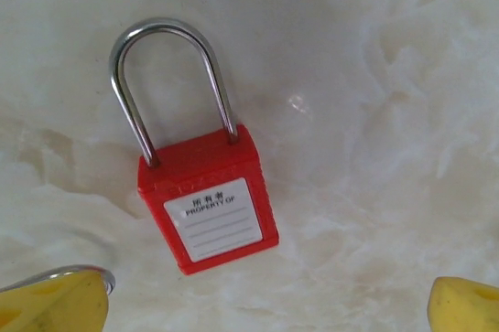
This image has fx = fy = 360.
Question: Which way does the shackle at 152,26 travel if it's shoved outward, away from the photo's middle, right or left?
(A) left
(B) right
Answer: (A)

Question: Which side edge of the image, right or left, would the shackle at 152,26 reach if pushed sideways along the longest route out?
(A) left
(B) right
Answer: (B)

